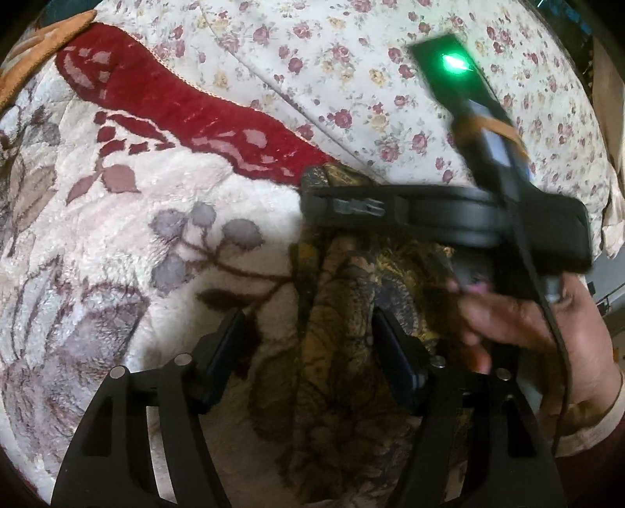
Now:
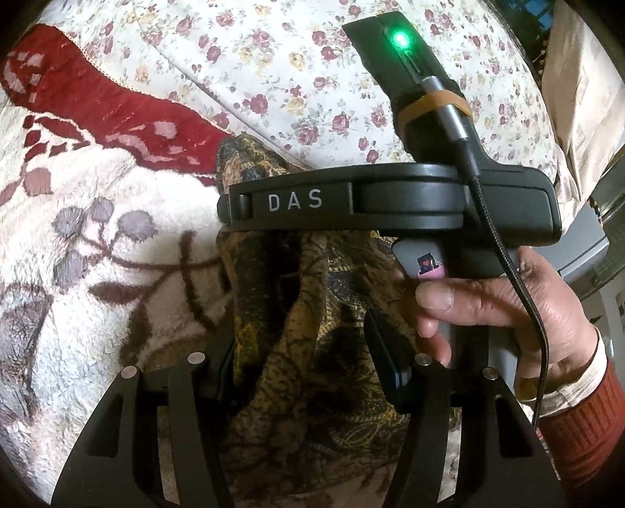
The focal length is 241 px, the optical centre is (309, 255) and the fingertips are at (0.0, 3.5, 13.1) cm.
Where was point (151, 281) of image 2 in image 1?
[263, 290]
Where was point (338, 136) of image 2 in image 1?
[417, 155]
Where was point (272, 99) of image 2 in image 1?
[355, 114]
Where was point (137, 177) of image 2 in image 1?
[236, 185]
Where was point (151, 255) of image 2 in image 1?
[261, 265]
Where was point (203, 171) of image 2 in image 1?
[299, 183]
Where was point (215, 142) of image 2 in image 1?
[302, 154]
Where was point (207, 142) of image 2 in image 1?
[296, 153]
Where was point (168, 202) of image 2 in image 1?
[271, 213]
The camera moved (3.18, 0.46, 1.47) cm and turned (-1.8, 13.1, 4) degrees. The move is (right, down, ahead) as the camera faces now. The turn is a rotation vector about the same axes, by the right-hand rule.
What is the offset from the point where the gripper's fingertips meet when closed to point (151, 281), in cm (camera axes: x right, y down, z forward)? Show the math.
In image 1: (263, 290)
Lens distortion: too large to triangulate
Estimated depth ≈ 11.1 cm
Right of the camera ≈ -8.7 cm
Down from the camera ≈ 1.4 cm
From the fingertips = (right, down, depth) − fingertips = (-8.7, 1.4, 11.1) − (0.0, 3.5, 13.1) = (-8.7, -2.1, -2.0) cm
Would the fingertips close on that exact spot? no
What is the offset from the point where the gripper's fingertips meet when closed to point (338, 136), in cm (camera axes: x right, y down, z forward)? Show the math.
In image 1: (417, 155)
Lens distortion: too large to triangulate
Estimated depth ≈ 29.7 cm
Right of the camera ≈ 3.9 cm
Down from the camera ≈ -16.2 cm
From the fingertips = (right, down, depth) − fingertips = (3.9, -16.2, 29.7) − (0.0, 3.5, 13.1) = (3.9, -19.7, 16.6) cm
Would the fingertips close on that exact spot? no
